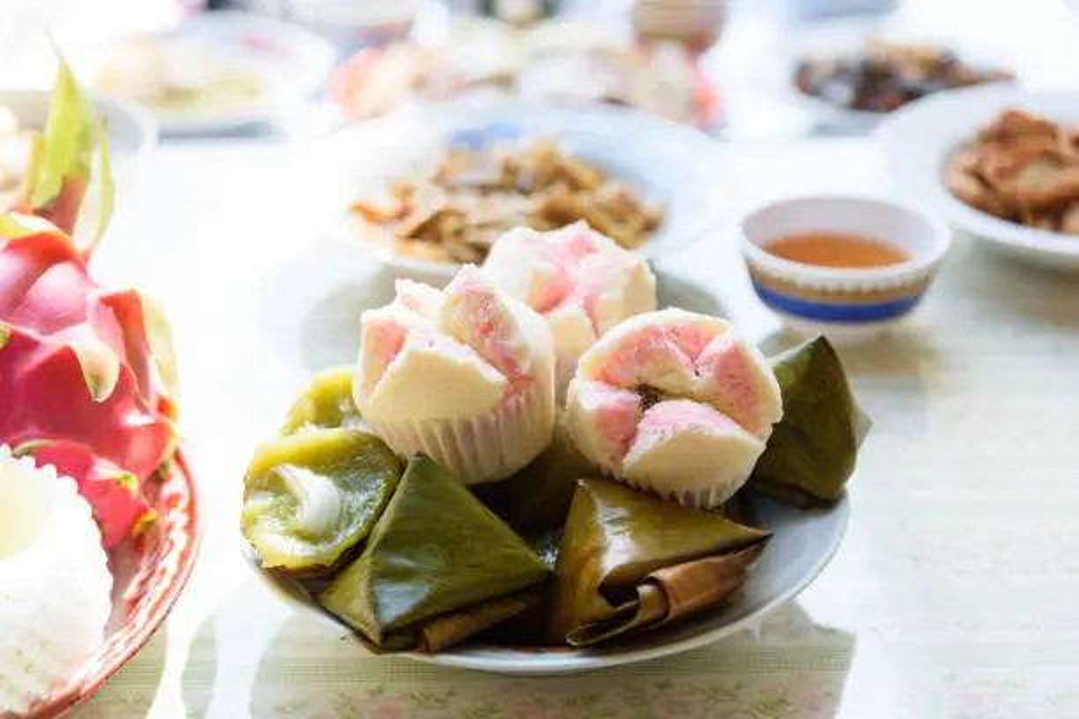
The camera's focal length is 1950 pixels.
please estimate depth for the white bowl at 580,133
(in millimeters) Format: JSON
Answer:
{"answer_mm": 997}
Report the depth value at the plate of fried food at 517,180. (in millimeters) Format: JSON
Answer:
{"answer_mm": 936}
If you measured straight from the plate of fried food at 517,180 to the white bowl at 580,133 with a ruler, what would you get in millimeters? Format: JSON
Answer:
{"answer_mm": 75}
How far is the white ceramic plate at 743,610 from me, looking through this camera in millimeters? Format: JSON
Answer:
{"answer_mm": 617}
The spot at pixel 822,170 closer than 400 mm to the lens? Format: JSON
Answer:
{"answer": false}
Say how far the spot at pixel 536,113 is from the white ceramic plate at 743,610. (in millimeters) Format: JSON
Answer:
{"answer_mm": 457}
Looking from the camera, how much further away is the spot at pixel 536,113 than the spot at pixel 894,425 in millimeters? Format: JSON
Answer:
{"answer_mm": 248}
